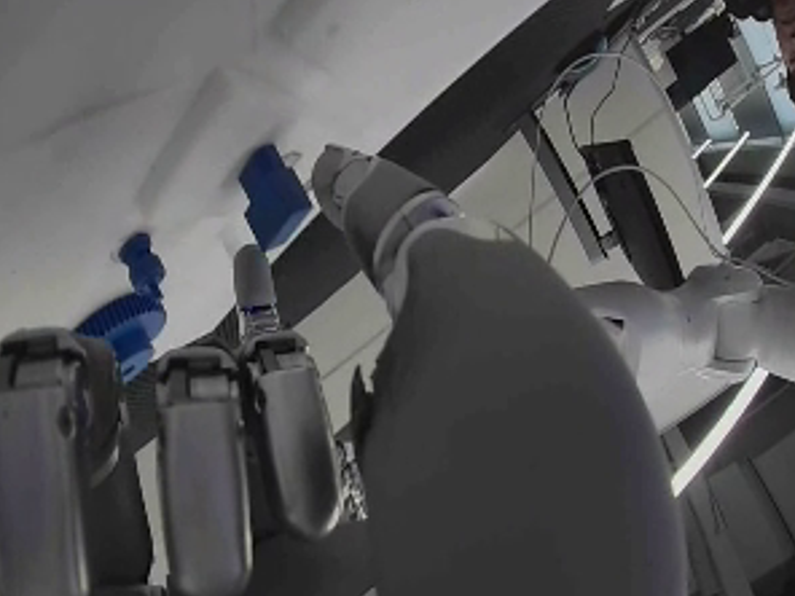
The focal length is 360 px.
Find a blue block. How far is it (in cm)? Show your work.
Location: (275, 194)
Endpoints: (247, 162), (291, 233)
Apparent span = √((291 - 247)² + (233 - 162)²) = 84 px
Physical span ≈ 3.0 cm
Distance = focal length · physical span / apparent span = 360 · 3.0 / 84 = 12.9 cm
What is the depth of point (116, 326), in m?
0.148
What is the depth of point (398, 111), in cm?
19.8
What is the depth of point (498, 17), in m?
0.157
